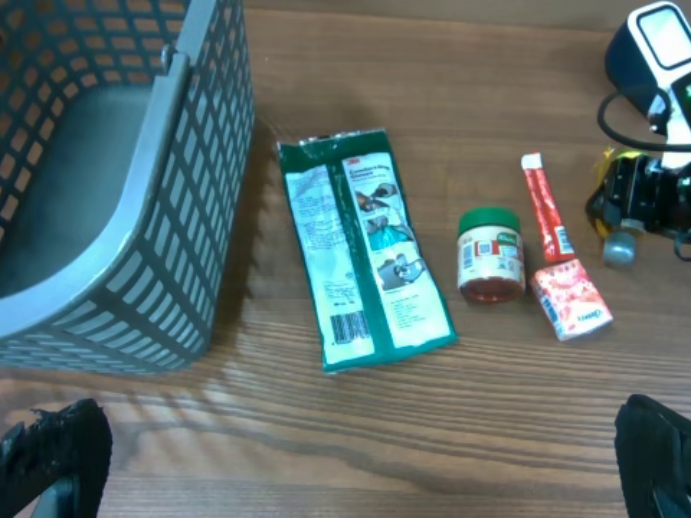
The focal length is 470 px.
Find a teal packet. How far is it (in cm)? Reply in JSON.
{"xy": [377, 300], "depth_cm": 48.8}
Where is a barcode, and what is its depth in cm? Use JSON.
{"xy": [349, 324], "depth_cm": 47.4}
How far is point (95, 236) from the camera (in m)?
0.505
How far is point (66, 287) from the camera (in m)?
0.196
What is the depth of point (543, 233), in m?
0.540
